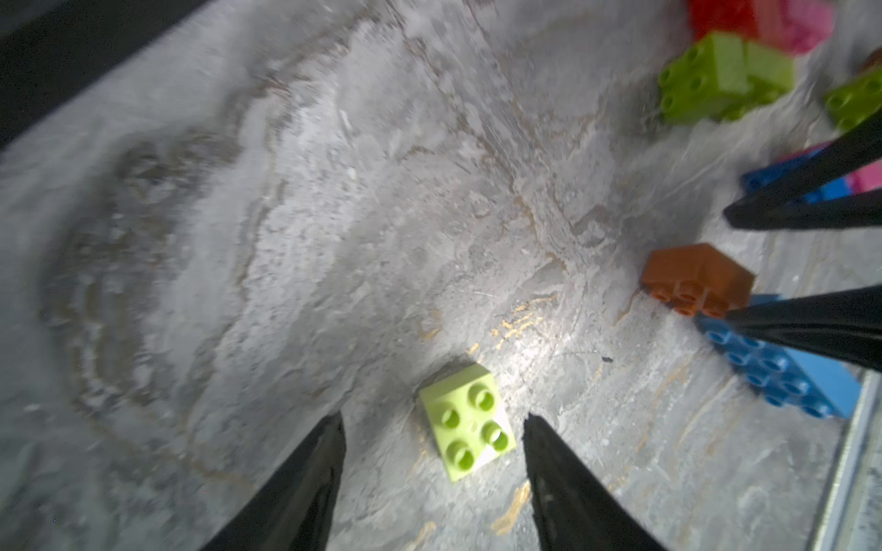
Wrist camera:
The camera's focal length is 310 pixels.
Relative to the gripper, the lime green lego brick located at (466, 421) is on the right.
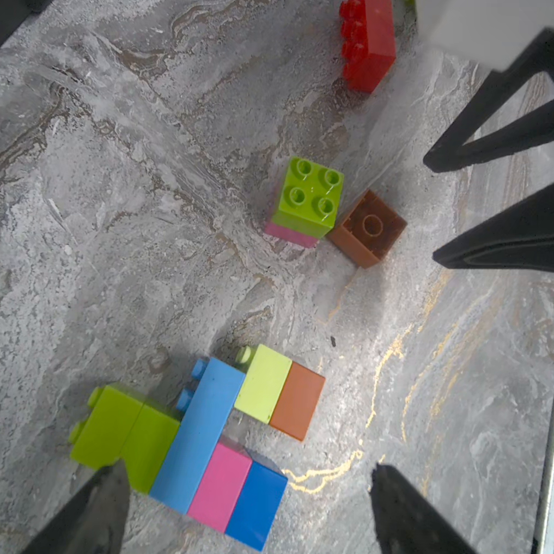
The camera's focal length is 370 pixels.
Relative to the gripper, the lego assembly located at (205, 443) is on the left.
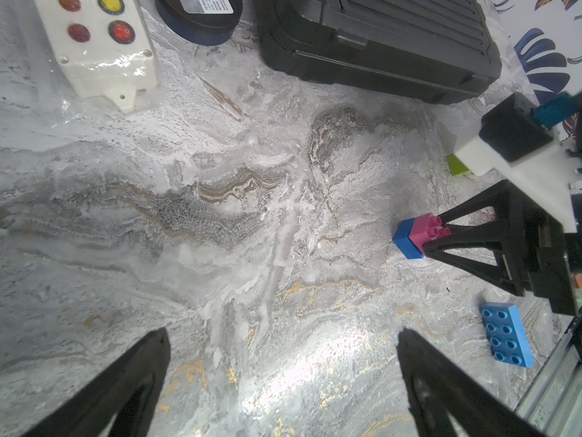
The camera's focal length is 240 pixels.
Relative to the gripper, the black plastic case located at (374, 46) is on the right.
